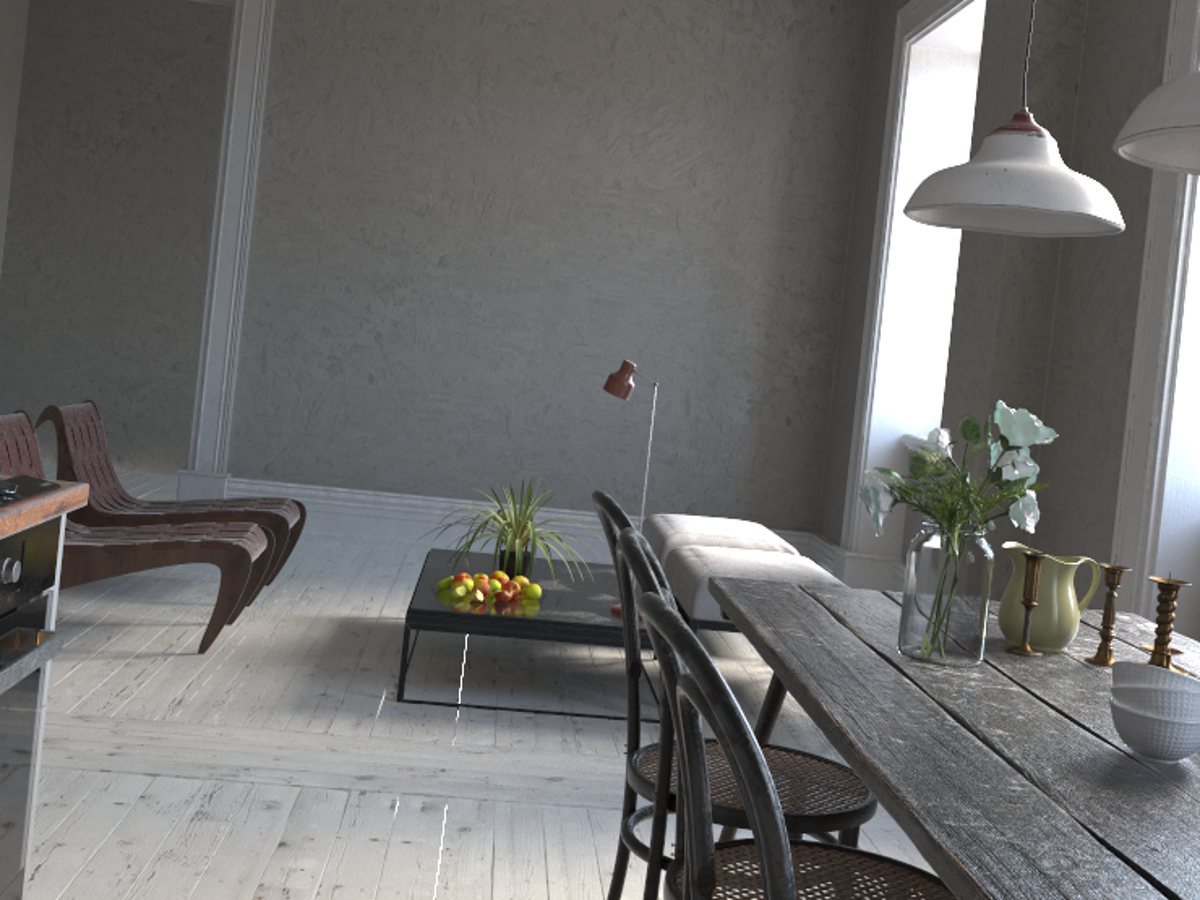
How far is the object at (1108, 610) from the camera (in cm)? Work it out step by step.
Edge pixels: (1115, 564), (1098, 665)
Physical size ≈ 16.8 cm
Size in the image = √((1115 - 1098)² + (665 - 564)²) = 102 px
Focal length ≈ 1440 px
Depth = focal length · physical size / size in the image = 1440 · 16.8 / 102 = 237.2 cm
